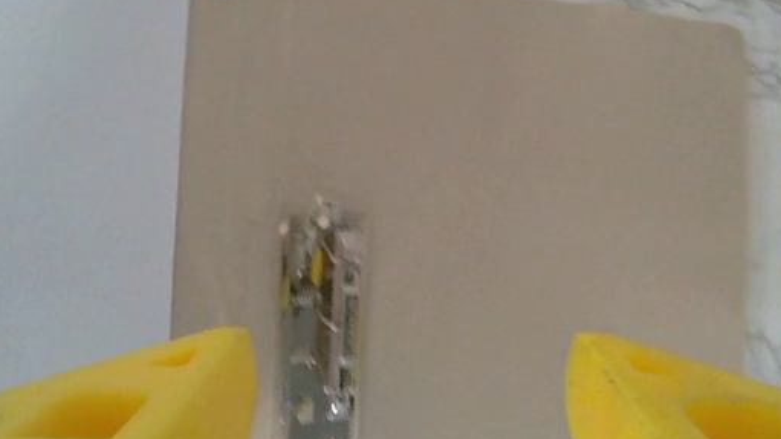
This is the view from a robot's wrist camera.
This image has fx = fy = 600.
Is the clip less than 7 centimetres from the gripper's fingertips? Reply YES or NO.

NO.

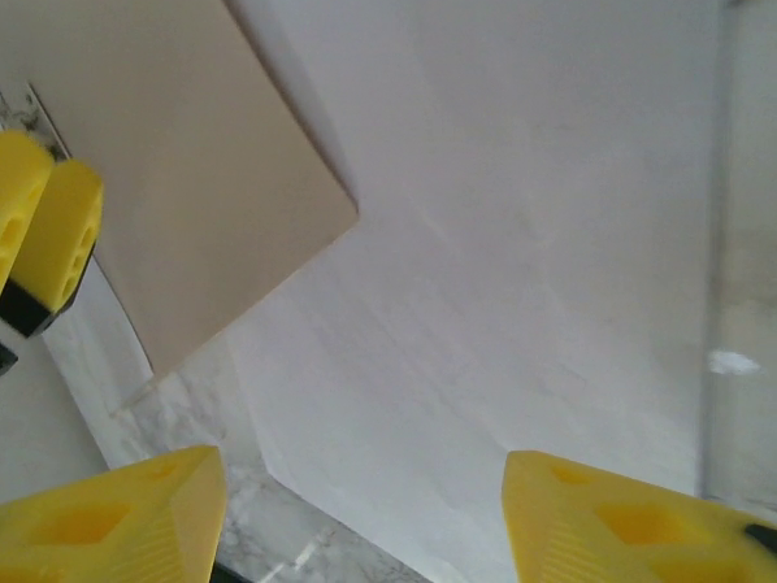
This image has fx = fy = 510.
Is the files less than 20 centimetres from the gripper's fingertips? Reply YES or NO.

YES.

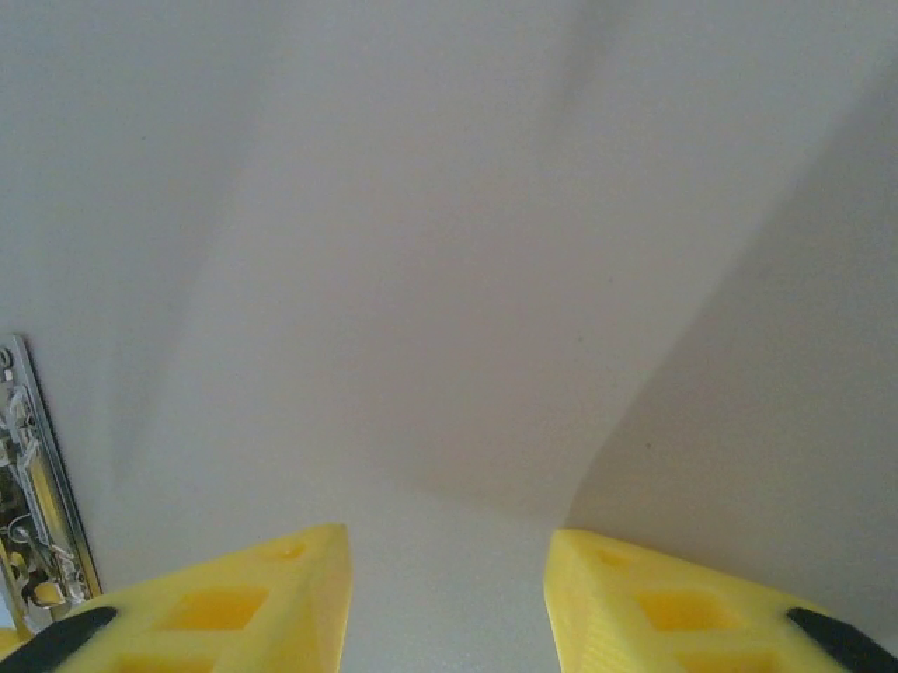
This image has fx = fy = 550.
Is the files at (38, 494) less than 6.5 centimetres from the gripper's fingertips? Reply YES or NO.

NO.

